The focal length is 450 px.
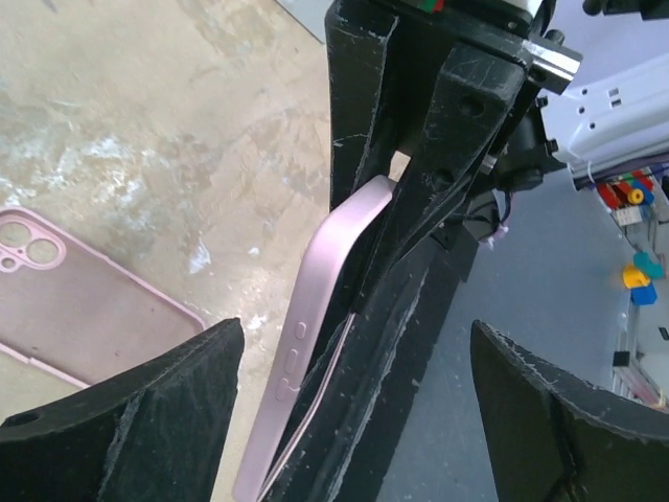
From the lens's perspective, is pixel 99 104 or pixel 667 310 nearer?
pixel 99 104

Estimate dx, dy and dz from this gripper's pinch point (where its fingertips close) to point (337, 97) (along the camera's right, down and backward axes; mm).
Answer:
(-6, -77, -3)

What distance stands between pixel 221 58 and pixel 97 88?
0.362ft

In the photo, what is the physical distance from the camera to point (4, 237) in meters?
0.29

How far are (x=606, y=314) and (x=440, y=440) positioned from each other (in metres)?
0.48

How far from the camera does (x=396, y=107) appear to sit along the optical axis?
0.16 meters

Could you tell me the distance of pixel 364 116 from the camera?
0.15 m

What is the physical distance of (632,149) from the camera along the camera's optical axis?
695 millimetres

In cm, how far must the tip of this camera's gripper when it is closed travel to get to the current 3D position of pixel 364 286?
4.2

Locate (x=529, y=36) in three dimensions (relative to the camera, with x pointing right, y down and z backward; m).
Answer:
(0.055, -0.061, -0.122)

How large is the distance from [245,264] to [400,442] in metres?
0.23

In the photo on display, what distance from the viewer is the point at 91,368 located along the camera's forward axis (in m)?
0.30

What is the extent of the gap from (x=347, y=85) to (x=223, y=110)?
0.28 m

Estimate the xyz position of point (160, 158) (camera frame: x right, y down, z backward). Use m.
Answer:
(-0.132, -0.071, -0.360)

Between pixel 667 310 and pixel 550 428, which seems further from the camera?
pixel 667 310

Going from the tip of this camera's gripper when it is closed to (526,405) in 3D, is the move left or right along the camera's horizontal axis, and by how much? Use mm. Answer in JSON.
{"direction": "right", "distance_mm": 33}

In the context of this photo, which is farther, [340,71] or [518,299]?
[518,299]

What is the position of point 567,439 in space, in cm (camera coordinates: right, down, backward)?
(3.9, 3.1, -7.0)

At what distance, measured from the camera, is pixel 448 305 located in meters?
0.51

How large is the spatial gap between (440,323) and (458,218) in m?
0.13

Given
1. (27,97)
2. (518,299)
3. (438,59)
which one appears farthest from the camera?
(518,299)

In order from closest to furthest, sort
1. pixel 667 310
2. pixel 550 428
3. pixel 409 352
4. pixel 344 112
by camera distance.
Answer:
pixel 550 428, pixel 344 112, pixel 409 352, pixel 667 310

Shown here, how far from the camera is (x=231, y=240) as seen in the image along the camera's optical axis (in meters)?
0.38

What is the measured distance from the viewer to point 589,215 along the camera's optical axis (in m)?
0.78

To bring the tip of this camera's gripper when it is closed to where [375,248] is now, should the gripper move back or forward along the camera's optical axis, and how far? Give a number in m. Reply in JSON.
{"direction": "forward", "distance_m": 0.030}

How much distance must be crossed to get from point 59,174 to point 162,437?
0.28 metres

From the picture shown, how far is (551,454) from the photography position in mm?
76
